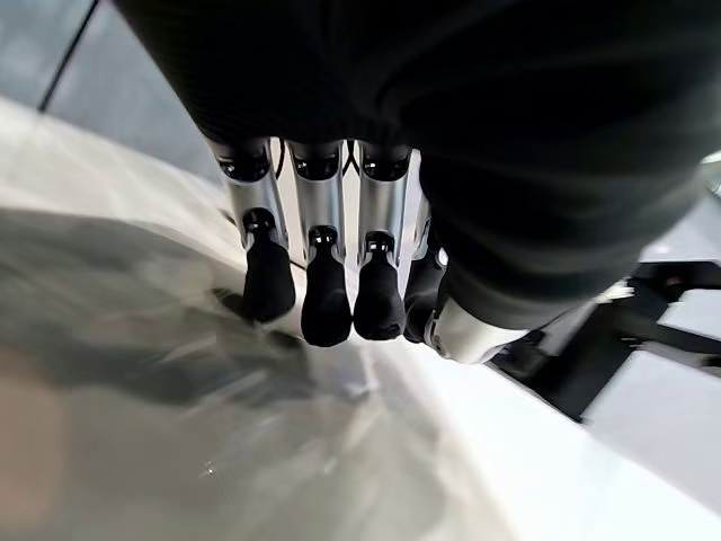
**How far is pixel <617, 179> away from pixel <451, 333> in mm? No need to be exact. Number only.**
56

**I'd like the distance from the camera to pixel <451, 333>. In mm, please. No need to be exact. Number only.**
97

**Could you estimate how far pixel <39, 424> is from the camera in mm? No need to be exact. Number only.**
77

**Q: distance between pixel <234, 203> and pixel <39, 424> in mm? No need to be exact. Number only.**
87

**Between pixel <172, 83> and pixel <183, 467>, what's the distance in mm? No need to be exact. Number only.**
91

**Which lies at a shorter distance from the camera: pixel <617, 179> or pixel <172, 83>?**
pixel <617, 179>

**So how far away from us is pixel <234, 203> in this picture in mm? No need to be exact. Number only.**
133

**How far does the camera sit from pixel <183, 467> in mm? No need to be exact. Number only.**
90

